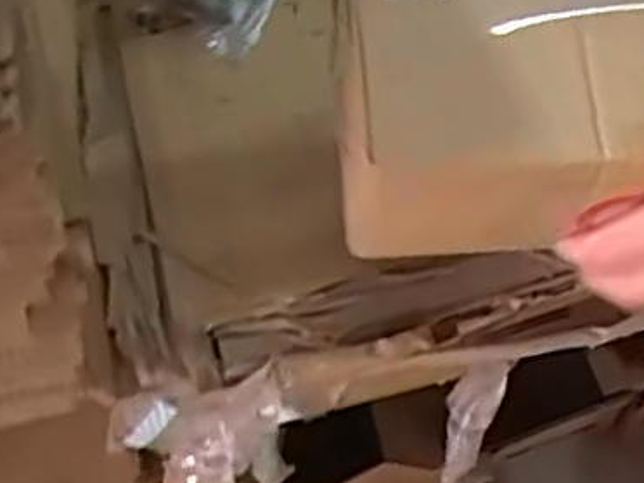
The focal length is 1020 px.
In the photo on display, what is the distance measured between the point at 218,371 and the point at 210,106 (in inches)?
7.22

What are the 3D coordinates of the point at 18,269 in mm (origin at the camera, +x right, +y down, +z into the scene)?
(-128, 11, 450)

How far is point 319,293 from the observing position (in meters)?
0.614

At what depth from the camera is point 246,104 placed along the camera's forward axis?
2.246 ft

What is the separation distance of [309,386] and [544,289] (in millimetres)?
148

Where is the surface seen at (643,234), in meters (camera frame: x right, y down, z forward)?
(0.142, -0.003, 0.438)

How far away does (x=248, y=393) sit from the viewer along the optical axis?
0.593 meters

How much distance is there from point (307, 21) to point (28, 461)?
1.131ft

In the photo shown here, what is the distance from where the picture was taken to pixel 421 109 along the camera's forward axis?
44.8cm

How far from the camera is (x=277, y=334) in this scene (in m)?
0.608

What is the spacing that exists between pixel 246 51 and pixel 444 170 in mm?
281

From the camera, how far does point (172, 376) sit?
0.603 meters

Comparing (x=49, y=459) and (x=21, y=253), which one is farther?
(x=49, y=459)

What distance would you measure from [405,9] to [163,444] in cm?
32.0

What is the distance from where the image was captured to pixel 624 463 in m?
1.269

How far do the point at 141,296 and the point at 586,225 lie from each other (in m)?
0.290

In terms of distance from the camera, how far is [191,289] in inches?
24.30

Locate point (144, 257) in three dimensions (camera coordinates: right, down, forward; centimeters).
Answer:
(-10.7, 0.9, 64.2)

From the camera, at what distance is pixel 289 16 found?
2.367 feet
